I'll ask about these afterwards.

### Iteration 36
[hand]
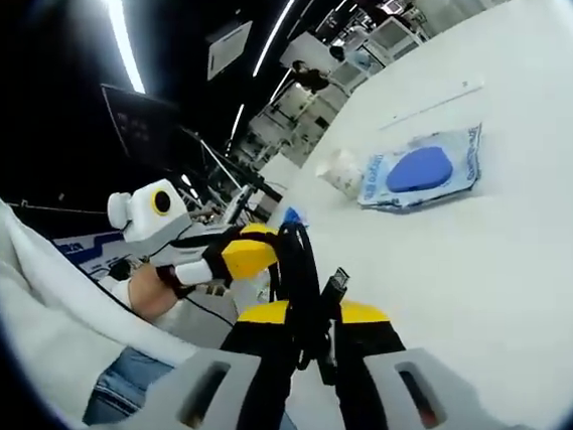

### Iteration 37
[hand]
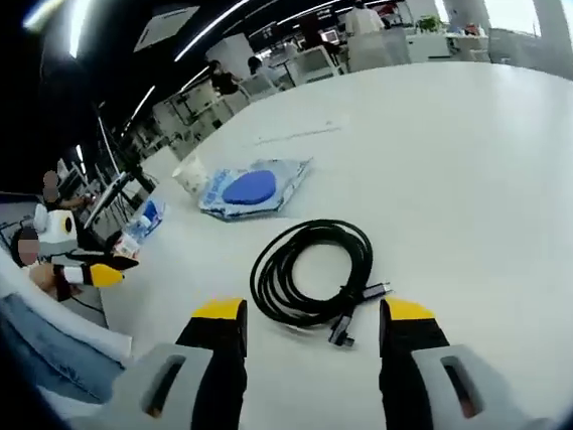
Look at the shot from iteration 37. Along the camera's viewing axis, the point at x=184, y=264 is 30 centimetres out.
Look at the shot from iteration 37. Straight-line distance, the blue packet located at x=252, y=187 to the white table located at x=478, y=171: 33 centimetres.
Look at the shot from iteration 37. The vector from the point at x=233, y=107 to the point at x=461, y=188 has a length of 401 centimetres.
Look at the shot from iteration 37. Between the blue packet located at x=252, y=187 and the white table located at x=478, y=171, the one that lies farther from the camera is the blue packet.
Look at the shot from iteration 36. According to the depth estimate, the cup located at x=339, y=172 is 34 centimetres from the camera.
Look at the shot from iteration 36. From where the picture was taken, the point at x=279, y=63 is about 462 centimetres away.
